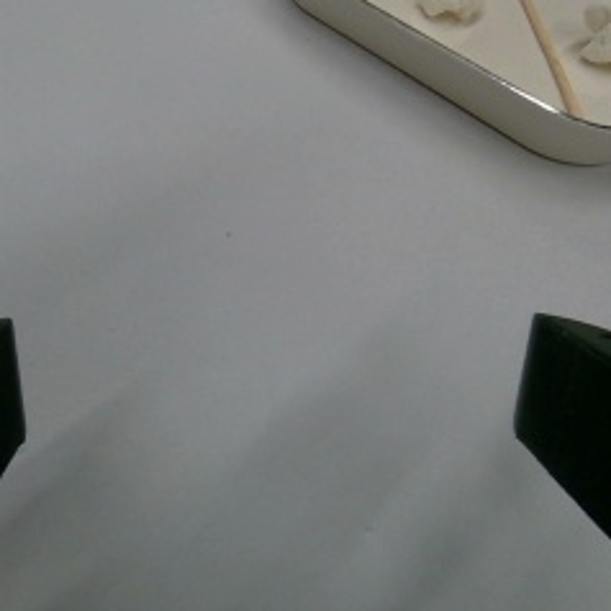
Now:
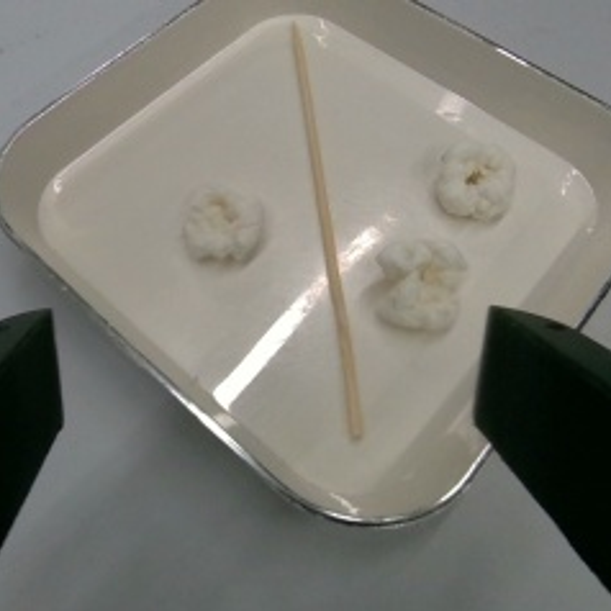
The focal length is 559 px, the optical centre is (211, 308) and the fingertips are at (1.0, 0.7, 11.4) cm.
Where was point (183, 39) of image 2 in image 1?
out of view
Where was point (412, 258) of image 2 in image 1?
out of view
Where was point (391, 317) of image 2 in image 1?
[597, 53]
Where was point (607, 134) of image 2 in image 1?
out of view
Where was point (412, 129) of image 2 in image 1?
out of view
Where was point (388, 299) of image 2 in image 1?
[595, 40]
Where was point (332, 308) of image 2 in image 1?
[543, 52]
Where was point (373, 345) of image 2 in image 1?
[580, 75]
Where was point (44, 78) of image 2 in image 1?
out of view
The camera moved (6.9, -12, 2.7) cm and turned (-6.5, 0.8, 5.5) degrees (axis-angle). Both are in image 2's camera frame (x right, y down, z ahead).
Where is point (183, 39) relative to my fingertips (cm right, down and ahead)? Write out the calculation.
In image 1: out of view, so can't triangulate
Estimated depth ≈ 18.5 cm
Right of the camera = (x - centre x) * depth / focal length = (183 - 211) * 18.5 / 559 = -0.9 cm
Down from the camera = (y - centre y) * depth / focal length = (39 - 308) * 18.5 / 559 = -8.9 cm
Offset = (right, down, depth) - fingertips = (-0.9, -8.9, 18.5) - (1.0, 0.7, 11.4) = (-1.9, -9.6, 7.1) cm
Between the fingers? no
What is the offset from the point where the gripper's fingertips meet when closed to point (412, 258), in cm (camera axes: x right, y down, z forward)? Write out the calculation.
In image 1: out of view, so can't triangulate
Estimated depth ≈ 14.5 cm
Right of the camera = (x - centre x) * depth / focal length = (412 - 211) * 14.5 / 559 = 5.2 cm
Down from the camera = (y - centre y) * depth / focal length = (258 - 308) * 14.5 / 559 = -1.3 cm
Offset = (right, down, depth) - fingertips = (5.2, -1.3, 14.5) - (1.0, 0.7, 11.4) = (4.2, -2.0, 3.1) cm
Between the fingers? no
